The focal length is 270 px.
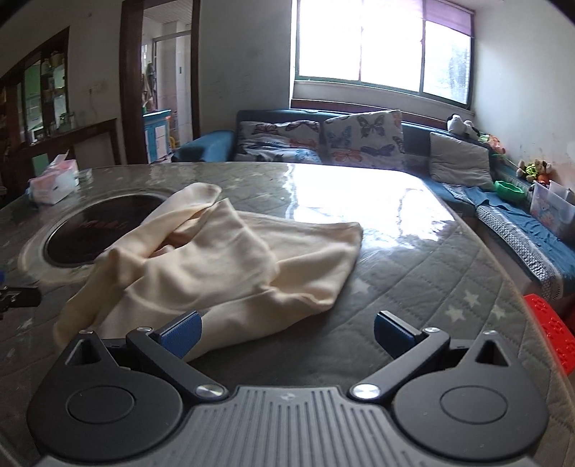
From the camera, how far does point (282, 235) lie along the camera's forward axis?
0.333m

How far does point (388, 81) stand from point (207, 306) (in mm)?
3095

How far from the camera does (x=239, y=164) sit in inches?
25.28

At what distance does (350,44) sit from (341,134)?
4.862 ft

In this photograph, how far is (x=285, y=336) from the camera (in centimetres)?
20.8

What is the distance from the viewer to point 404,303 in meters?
0.249

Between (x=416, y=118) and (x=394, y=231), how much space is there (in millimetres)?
2540

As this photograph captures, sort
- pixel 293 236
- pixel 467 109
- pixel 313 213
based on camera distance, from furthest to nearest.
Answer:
1. pixel 467 109
2. pixel 313 213
3. pixel 293 236

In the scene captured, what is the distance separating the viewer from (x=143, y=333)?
8.2 centimetres

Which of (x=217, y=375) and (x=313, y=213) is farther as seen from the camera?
(x=313, y=213)

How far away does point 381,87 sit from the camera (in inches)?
93.91

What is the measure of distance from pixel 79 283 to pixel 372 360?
301 millimetres

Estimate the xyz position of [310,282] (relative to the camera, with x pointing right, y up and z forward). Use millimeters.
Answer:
(21, -31, 253)

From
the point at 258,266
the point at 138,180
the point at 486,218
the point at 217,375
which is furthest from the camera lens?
the point at 486,218

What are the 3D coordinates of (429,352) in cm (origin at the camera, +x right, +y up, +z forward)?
(4.4, -3.1, 7.0)

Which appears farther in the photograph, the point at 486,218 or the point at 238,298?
the point at 486,218

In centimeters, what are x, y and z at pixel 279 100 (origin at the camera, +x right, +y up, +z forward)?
(-6.5, 120.1, 189.9)

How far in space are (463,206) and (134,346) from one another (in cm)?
178.6

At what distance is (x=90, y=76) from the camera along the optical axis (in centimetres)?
149.0

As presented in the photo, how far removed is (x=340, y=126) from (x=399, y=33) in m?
1.767

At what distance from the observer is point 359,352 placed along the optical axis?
0.642 feet

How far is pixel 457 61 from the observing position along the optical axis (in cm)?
207.1

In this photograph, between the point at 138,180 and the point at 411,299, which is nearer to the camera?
the point at 411,299
